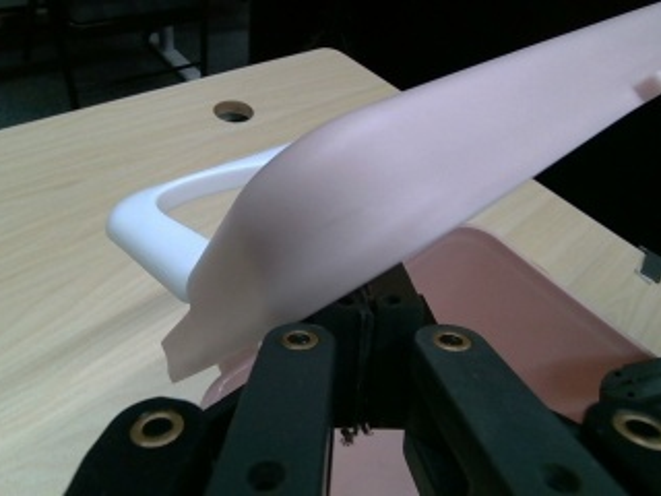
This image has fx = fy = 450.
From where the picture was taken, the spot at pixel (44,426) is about 28 cm away.
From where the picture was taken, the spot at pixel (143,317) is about 35 cm away.
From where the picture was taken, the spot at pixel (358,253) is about 8 cm away.
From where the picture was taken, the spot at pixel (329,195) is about 8 cm away.
